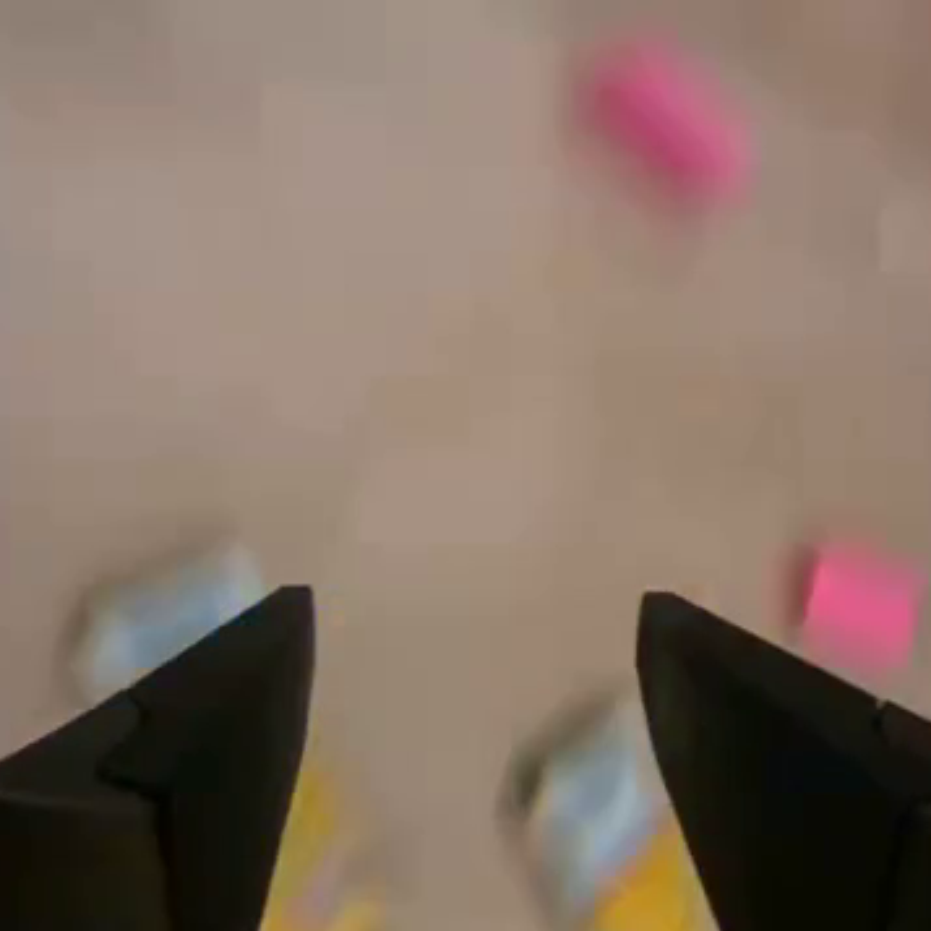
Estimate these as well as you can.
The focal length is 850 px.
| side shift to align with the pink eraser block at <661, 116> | 67 millimeters right. |
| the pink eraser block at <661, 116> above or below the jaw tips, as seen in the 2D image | Above. |
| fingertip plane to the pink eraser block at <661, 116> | 168 millimeters. |
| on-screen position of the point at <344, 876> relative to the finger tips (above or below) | Below. |
